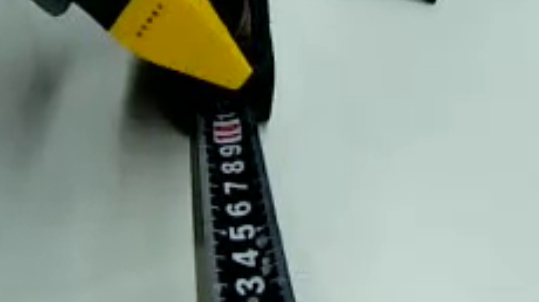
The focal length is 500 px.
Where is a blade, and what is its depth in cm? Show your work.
Pixel: (244, 242)
Endpoints: (198, 264), (283, 245)
Size in the image = sqrt((283 - 198)^2 + (264 - 245)^2) = 87 px
Physical size ≈ 2.6 cm
Depth = focal length * physical size / size in the image = 500 * 2.6 / 87 = 14.9 cm
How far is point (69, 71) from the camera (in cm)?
25.2
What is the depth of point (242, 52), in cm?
18.9
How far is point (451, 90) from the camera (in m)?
0.222
